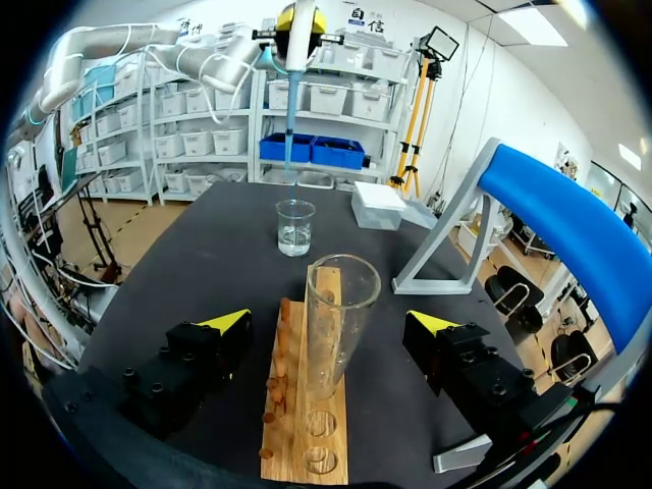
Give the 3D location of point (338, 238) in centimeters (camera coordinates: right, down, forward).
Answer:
(1.7, 0.2, 44.3)

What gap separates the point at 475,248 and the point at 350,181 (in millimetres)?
1959

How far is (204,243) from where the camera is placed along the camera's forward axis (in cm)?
36.6

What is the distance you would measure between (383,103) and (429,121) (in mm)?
930

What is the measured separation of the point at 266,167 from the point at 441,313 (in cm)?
200.3

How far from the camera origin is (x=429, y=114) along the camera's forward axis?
187.2 cm

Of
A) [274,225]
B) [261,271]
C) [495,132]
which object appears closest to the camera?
[261,271]

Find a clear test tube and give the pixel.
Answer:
[336,316]

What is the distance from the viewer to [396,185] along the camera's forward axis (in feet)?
5.340

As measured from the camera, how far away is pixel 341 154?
5.198ft

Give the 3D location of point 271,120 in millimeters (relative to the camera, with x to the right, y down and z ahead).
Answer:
(-591, -1179, 1878)

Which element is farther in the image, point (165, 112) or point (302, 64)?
point (165, 112)

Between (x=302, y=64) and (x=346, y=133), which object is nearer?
(x=302, y=64)

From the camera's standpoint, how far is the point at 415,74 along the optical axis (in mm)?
1292

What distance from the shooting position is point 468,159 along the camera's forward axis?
215.3cm

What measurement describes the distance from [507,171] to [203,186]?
214.4cm

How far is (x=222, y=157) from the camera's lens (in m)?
1.630

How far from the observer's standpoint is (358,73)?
4.253 feet
